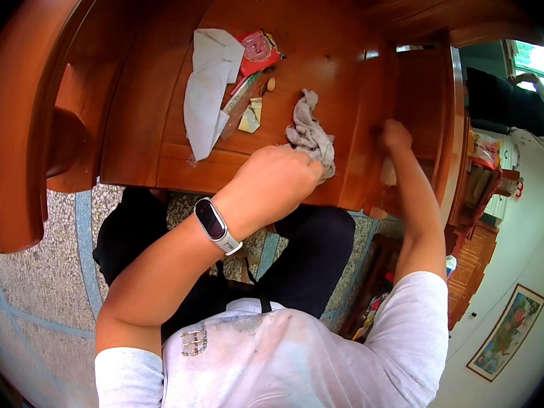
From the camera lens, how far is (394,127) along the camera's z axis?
0.373 meters

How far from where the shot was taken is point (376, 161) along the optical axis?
0.493 m

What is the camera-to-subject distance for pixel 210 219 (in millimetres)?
191

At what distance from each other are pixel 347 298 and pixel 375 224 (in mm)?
620

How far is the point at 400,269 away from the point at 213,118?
34.2 centimetres

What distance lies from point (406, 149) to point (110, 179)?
1.724 feet

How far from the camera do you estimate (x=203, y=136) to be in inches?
10.97

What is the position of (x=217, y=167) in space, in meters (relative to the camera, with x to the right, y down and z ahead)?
(-0.087, -0.059, 0.324)

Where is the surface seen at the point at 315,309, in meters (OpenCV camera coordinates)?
(0.104, 0.254, 0.452)

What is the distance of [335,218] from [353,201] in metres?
0.077

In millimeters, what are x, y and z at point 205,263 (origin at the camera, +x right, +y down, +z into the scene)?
(-68, 61, 200)

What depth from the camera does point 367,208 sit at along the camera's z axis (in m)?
0.509

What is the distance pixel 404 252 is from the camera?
26.5 cm

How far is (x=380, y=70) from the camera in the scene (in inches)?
17.20

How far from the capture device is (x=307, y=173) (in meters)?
0.218

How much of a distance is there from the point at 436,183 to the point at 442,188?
19mm

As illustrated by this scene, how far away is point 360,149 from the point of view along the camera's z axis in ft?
1.544

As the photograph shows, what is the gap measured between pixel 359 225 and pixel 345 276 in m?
0.364

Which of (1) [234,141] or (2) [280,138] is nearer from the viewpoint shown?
(1) [234,141]
